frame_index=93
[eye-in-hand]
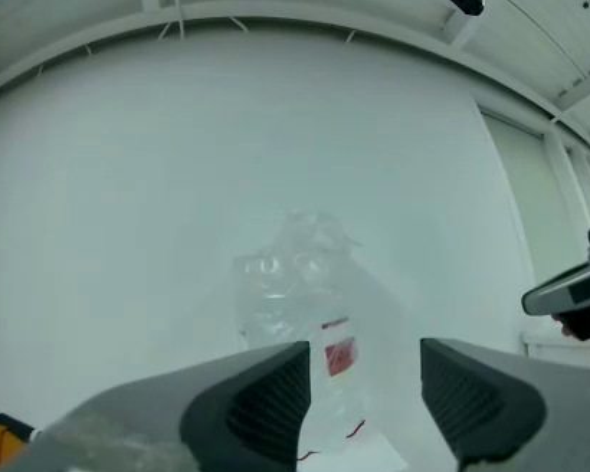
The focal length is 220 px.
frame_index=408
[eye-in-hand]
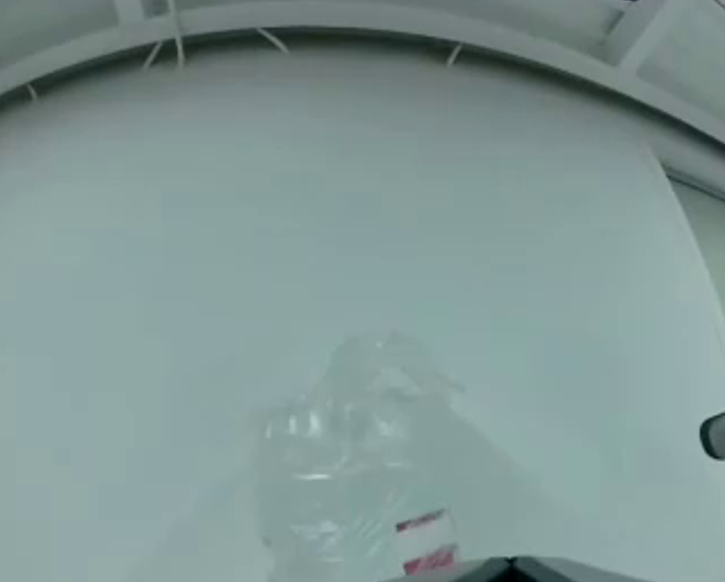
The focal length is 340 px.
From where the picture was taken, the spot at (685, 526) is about 0.492 meters away.
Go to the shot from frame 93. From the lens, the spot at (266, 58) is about 0.952 meters away.
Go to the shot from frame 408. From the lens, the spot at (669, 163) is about 1.196 meters away.
